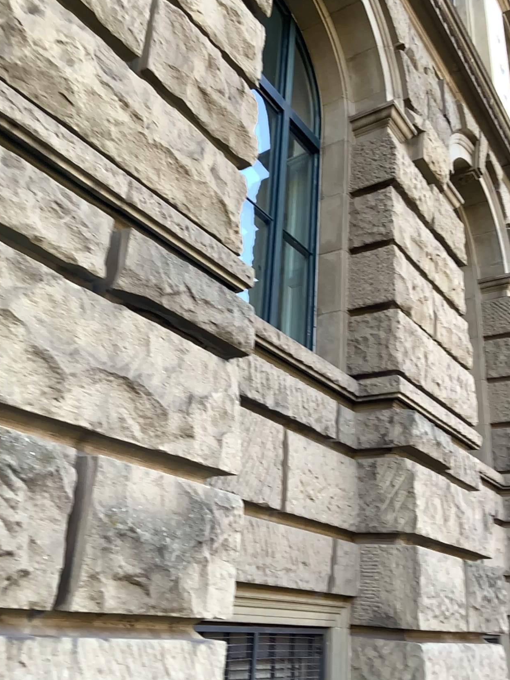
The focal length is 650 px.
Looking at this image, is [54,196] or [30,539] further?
[54,196]

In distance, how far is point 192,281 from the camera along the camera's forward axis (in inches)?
106

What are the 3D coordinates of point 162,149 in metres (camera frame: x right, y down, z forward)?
(-0.38, -0.78, 2.67)

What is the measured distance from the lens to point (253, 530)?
11.0 ft

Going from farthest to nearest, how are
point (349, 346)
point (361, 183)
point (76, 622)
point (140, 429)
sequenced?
1. point (361, 183)
2. point (349, 346)
3. point (140, 429)
4. point (76, 622)

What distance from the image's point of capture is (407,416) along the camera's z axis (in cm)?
427

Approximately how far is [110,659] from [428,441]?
10.6 ft

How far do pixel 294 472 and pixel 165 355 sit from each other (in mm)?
1571

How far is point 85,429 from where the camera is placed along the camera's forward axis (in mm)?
2091

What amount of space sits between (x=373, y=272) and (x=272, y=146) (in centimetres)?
116

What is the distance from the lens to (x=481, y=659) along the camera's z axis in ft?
14.3

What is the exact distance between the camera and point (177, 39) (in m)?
2.92

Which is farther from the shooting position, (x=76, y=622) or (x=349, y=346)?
(x=349, y=346)

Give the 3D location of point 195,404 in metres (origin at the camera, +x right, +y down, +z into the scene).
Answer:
(-0.23, 0.25, 2.51)

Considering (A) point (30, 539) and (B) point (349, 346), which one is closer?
(A) point (30, 539)

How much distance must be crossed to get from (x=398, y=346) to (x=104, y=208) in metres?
2.79

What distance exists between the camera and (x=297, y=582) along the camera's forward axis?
3.57 metres

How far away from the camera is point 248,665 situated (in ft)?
11.5

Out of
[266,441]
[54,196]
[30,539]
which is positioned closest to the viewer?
[30,539]

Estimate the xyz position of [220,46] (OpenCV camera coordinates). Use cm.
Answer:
(-17, -148, 325)

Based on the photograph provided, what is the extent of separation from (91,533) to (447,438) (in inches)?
140

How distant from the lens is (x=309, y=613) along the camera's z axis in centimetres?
362

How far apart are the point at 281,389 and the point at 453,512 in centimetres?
203
